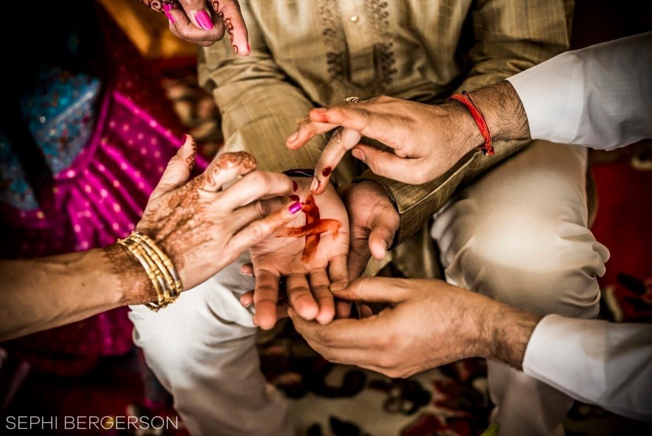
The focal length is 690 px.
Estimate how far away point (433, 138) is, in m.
0.543
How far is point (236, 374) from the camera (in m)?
0.644
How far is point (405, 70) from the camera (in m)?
0.693
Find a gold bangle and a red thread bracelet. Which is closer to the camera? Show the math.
Gold bangle: at (154, 268), depth ≈ 50.8 cm
Red thread bracelet: at (478, 121), depth ≈ 57.0 cm
Depths: 50.8 < 57.0
Closer: gold bangle
